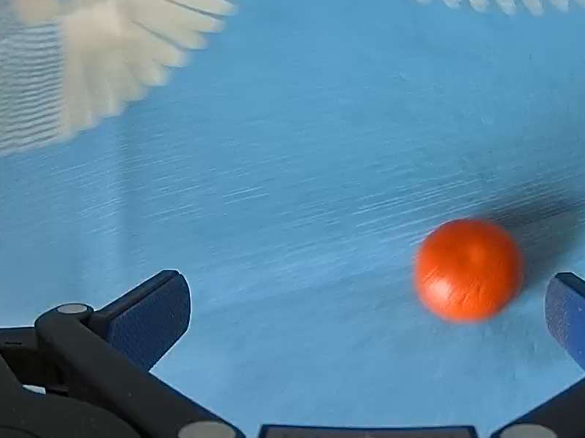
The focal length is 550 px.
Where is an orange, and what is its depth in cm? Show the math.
Location: (466, 265)
Edge pixels: (414, 270), (521, 270)
Size in pixels = 521 - 414 = 107 px
Real size: about 3.6 cm
Depth = focal length * real size / size in pixels = 550 * 3.6 / 107 = 18.5 cm
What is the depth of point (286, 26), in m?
0.275
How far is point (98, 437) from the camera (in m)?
0.055
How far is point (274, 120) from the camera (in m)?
0.241
